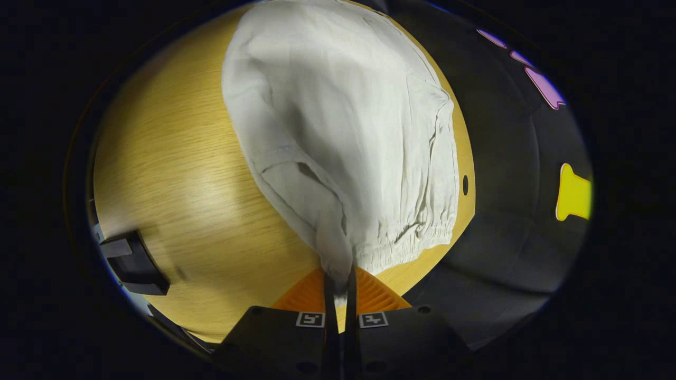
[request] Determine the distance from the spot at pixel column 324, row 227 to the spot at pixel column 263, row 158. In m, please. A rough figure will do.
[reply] 0.07
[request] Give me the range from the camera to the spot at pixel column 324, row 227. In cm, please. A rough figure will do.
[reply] 12
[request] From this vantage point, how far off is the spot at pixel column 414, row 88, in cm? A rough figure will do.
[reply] 19
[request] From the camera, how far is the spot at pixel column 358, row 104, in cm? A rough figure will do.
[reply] 14
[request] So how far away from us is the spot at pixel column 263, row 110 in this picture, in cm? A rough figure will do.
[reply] 10
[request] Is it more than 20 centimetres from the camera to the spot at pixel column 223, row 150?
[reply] No.
